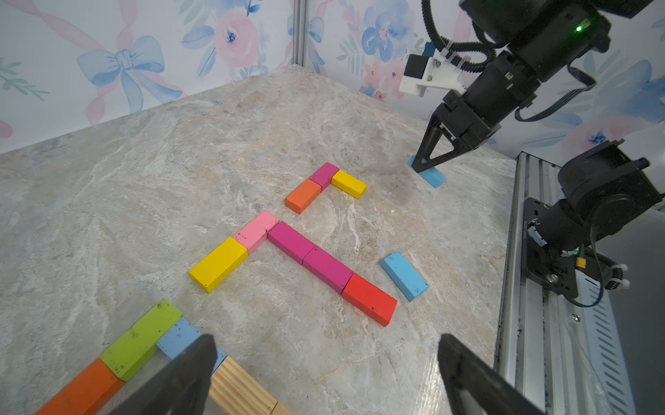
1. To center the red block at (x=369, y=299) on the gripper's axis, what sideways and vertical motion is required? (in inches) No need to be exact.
The gripper should go 2 in to the right and 5 in down.
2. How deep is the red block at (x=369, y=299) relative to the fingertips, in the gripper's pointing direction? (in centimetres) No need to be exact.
Close to 14 cm.
